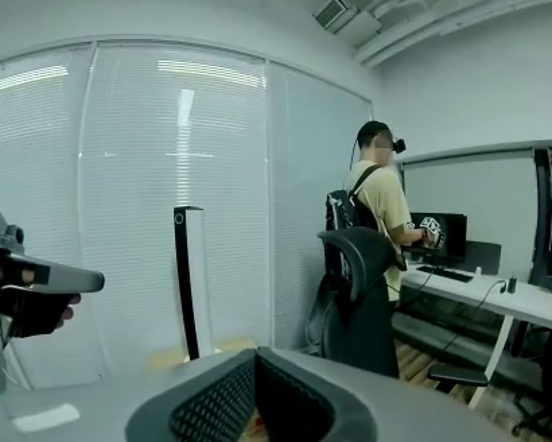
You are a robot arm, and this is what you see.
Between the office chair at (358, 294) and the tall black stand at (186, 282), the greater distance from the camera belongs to the tall black stand.
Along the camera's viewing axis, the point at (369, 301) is 52 cm out.
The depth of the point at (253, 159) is 133 cm.
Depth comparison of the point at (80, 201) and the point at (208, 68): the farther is the point at (208, 68).
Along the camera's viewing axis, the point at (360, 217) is 100 cm out.
